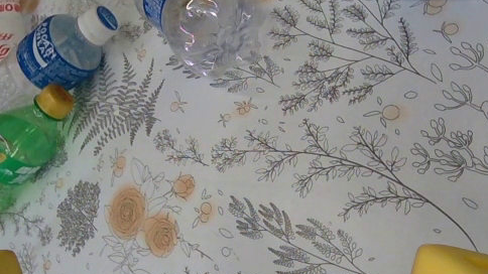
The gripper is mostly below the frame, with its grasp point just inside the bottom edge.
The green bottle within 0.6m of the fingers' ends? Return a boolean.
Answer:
true
